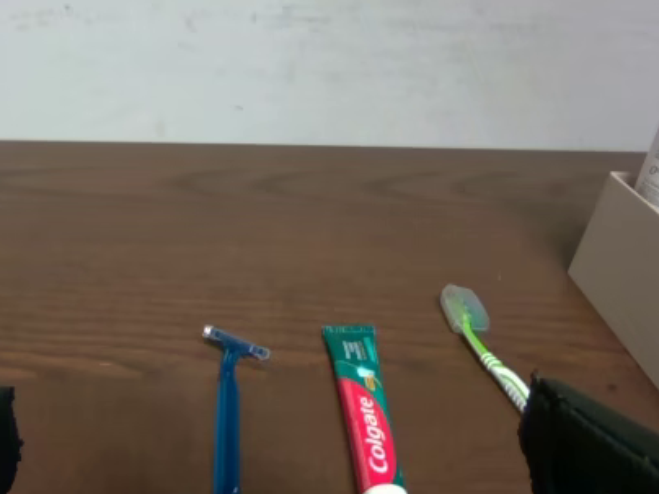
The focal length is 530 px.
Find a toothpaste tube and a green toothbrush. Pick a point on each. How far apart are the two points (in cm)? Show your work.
Toothpaste tube: pixel (348, 338), depth: about 34.1 cm
Green toothbrush: pixel (464, 310), depth: about 36.6 cm
Offset across the image: about 8.6 cm
Depth offset = 36.6 - 34.1 = 2.5 cm
Total distance = sqrt(offset across the image^2 + depth offset^2) = sqrt(8.6^2 + 2.5^2) = 9.0 cm
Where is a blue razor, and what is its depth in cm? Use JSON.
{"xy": [235, 346], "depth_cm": 33.9}
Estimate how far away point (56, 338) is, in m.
0.34
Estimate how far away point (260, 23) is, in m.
0.55
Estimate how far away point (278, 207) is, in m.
0.50
